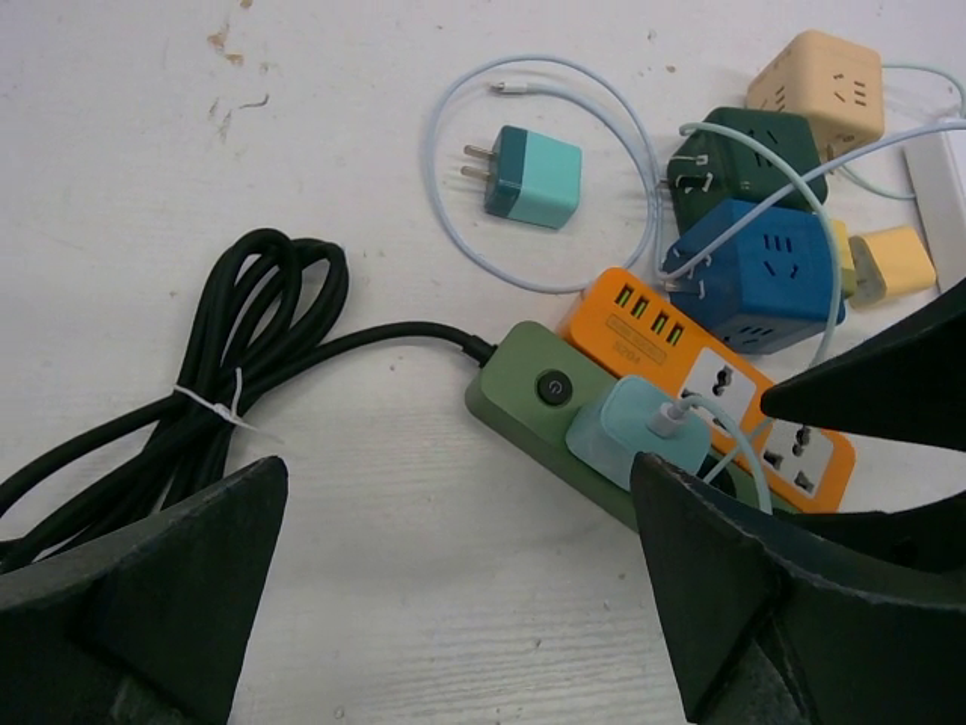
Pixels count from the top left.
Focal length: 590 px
Question: gripper has to go left to reach the dark green cube at (713, 169)?
Answer: No.

Question: gripper has to go left to reach the teal charger at (532, 177)?
Answer: No.

Question: gripper has to go left to reach the light teal plug at (609, 431)?
Answer: No.

Question: gripper has to go left to reach the tan cube at (823, 79)?
Answer: No.

